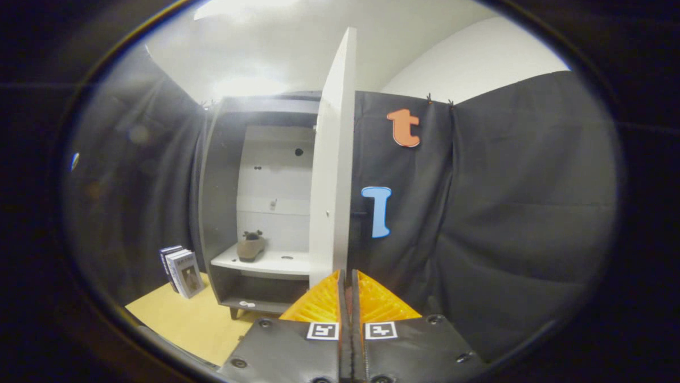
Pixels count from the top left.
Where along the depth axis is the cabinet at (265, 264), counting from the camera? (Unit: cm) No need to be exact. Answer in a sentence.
From where the picture was taken, the cabinet at (265, 264) is about 52cm away.

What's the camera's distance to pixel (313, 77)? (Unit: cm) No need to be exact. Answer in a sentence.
Pixel (313, 77) sits 153cm from the camera.

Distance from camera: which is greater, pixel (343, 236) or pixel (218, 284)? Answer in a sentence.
In terms of distance to the camera, between pixel (343, 236) and pixel (218, 284) the larger belongs to pixel (218, 284).

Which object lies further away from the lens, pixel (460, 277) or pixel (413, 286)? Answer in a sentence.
Seen from the camera, of pixel (460, 277) and pixel (413, 286) the further one is pixel (413, 286).

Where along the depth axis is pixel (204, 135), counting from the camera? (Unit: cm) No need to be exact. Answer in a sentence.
Along the camera's viewing axis, pixel (204, 135) is 99cm out.

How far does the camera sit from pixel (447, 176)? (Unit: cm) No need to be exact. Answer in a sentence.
The range from the camera to pixel (447, 176) is 89cm.

